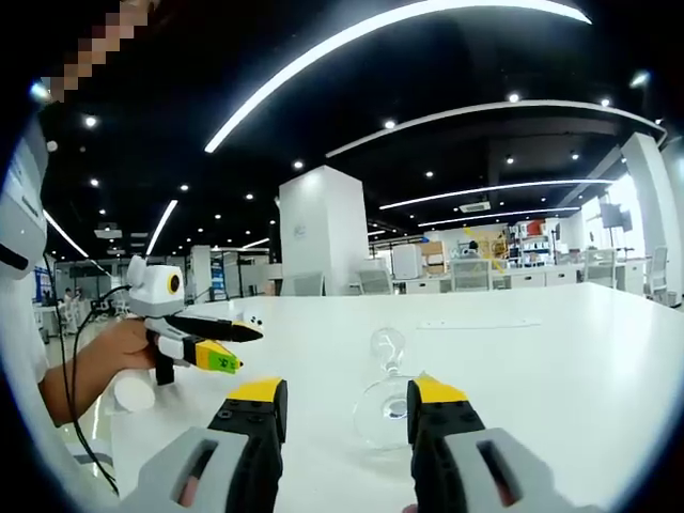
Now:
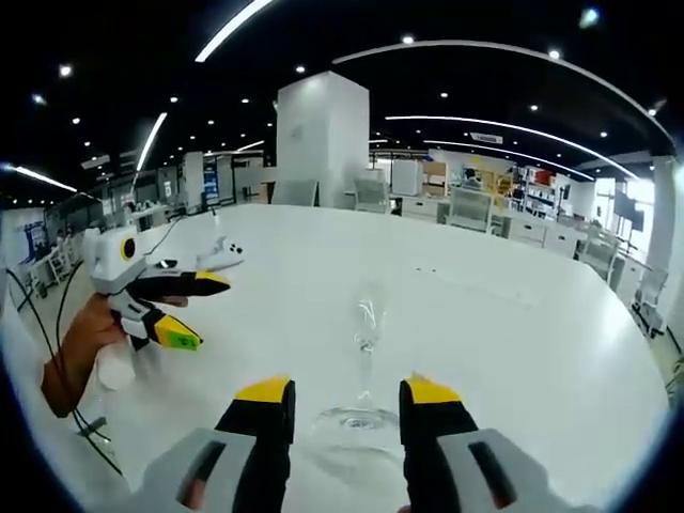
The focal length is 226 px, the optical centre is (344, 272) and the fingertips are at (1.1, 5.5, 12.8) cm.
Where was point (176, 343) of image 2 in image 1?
[215, 365]
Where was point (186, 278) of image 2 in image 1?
[222, 323]
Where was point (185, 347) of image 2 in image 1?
[224, 370]
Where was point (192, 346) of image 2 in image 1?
[232, 369]
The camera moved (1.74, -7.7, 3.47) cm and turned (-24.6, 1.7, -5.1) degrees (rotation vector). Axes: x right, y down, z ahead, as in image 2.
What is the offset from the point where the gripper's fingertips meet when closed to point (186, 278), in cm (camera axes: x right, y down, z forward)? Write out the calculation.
In image 1: (222, 323)
Lens distortion: too large to triangulate
Depth ≈ 24.4 cm
Right of the camera ≈ -20.8 cm
Down from the camera ≈ 0.8 cm
Offset = (right, down, depth) - fingertips = (-20.8, 0.8, 24.4) - (1.1, 5.5, 12.8) = (-21.9, -4.7, 11.6) cm
Is that point where the fingertips would close? no
